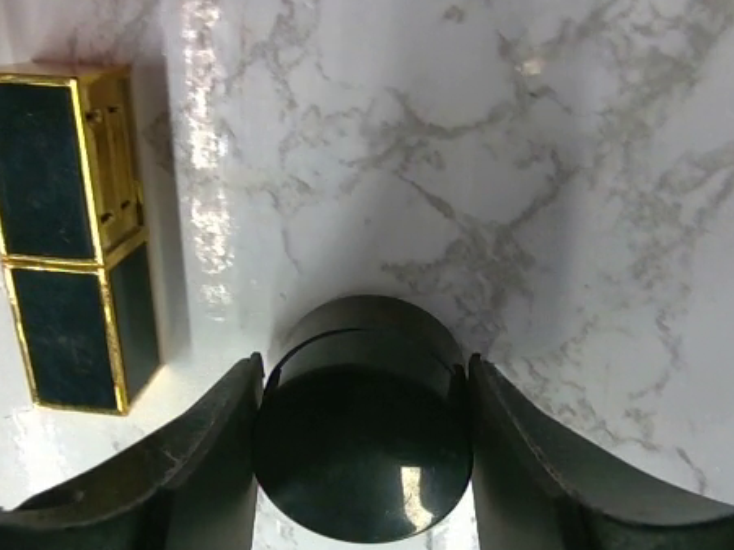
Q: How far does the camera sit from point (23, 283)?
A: 13.2 cm.
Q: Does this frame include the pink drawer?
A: No.
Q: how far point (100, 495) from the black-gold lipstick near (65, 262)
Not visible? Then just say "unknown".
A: 6.9 cm.
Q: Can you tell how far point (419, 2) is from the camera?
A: 12.4 cm.
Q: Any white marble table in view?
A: Yes.
